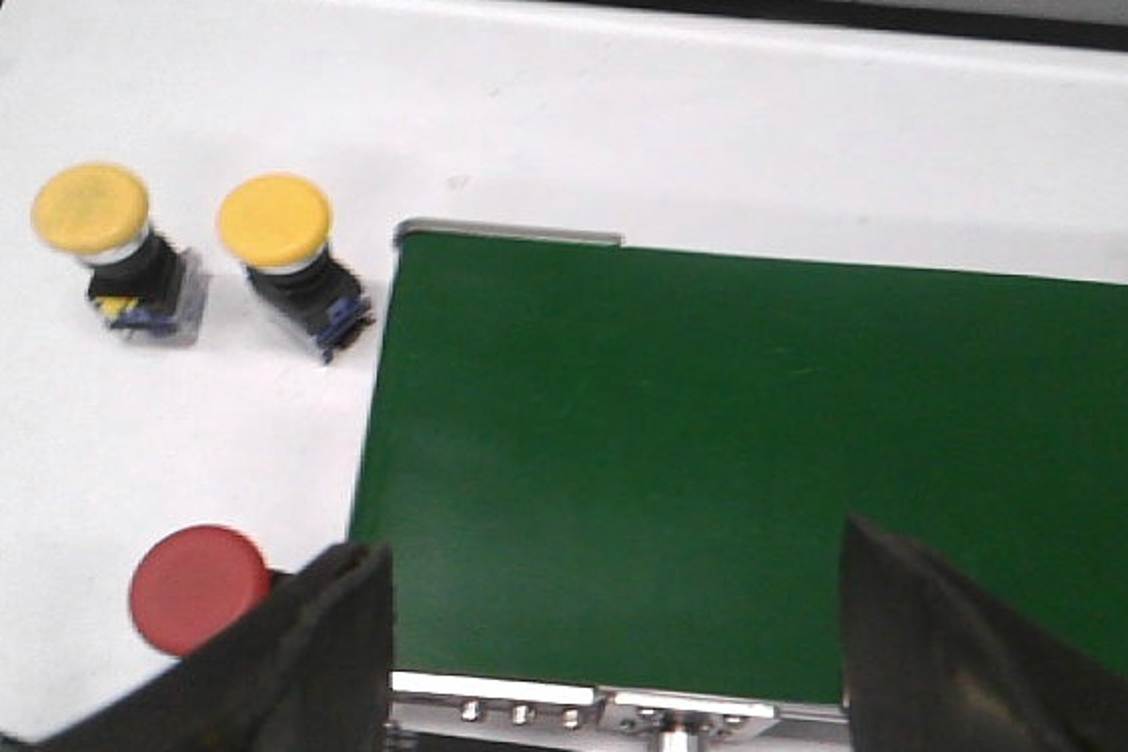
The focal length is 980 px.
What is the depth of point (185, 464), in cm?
37.3
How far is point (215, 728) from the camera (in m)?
0.074
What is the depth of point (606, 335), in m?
0.326
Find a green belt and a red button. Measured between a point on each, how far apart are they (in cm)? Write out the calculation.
Green belt: at (812, 468), depth ≈ 30.8 cm
Red button: at (201, 588), depth ≈ 27.9 cm
Offset in the image plane ≈ 18.1 cm
Depth offset = 30.8 − 27.9 = 2.9 cm
Distance = √(offset in the image plane² + depth offset²) = √(18.1² + 2.9²) = 18.3 cm
